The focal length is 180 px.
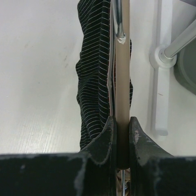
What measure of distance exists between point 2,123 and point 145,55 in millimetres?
326

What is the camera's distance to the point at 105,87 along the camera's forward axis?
157 millimetres

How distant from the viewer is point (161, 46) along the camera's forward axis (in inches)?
14.90

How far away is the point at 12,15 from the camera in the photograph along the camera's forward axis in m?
0.393

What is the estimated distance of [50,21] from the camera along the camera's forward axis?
1.300ft

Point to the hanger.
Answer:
(123, 81)

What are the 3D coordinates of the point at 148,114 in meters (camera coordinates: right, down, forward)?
(0.112, 0.036, 0.383)

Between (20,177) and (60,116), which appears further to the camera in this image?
(60,116)

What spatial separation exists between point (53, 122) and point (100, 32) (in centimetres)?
25.3

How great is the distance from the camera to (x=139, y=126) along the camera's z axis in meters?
0.119

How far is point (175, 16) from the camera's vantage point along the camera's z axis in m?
0.418

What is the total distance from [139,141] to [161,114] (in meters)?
0.299

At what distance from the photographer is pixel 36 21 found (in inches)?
15.54

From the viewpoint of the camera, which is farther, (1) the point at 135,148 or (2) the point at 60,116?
(2) the point at 60,116

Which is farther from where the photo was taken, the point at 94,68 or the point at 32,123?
the point at 32,123

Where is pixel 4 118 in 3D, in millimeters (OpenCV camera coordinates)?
(-174, 40, 364)

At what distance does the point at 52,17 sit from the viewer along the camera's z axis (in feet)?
1.305

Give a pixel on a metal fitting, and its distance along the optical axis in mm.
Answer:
(118,20), 119 mm

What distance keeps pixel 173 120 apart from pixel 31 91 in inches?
12.17
